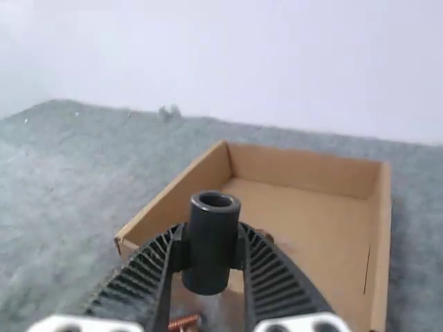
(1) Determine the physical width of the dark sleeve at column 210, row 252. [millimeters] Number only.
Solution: 18
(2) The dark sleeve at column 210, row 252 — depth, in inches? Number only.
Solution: 4.4
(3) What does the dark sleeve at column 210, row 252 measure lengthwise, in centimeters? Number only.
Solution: 3.8
